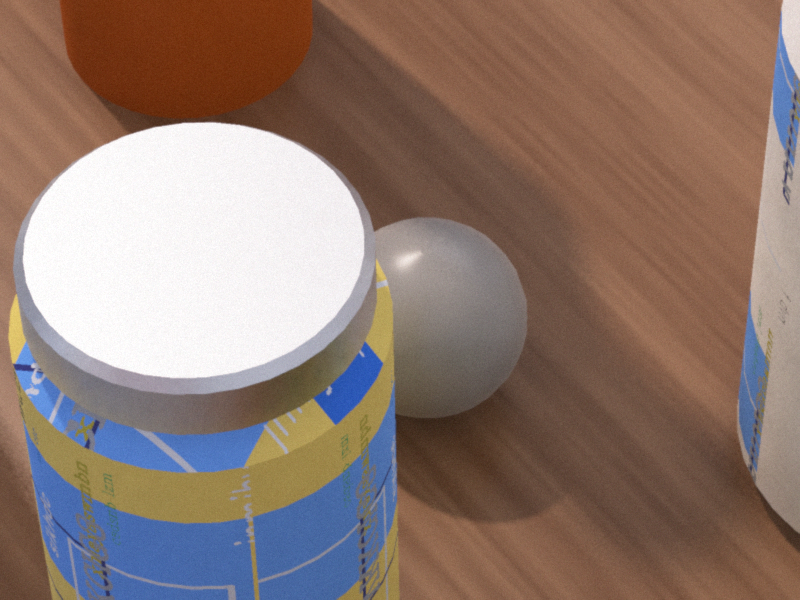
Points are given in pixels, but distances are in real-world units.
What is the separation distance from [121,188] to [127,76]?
176 mm

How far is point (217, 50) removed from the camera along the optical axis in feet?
2.346

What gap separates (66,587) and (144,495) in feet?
0.167

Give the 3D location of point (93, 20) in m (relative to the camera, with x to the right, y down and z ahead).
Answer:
(-0.071, -0.064, 0.716)

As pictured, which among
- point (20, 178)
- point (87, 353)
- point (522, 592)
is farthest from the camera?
point (20, 178)

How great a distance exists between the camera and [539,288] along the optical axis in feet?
2.277

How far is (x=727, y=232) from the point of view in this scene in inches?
27.73

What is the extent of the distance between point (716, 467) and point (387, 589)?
95mm

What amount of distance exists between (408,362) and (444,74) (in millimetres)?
117

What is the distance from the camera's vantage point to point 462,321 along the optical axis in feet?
2.102

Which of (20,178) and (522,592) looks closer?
(522,592)

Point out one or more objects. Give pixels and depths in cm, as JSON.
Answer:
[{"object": "ball", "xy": [449, 315], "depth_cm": 64.0}]

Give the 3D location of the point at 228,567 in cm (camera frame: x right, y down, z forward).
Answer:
(-3.1, 4.8, 55.6)

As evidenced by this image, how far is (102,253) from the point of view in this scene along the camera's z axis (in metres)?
0.540

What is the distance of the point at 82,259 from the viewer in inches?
21.24

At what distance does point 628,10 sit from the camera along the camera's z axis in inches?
29.59

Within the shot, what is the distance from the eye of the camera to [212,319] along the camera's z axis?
53.0cm

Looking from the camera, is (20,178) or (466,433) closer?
(466,433)
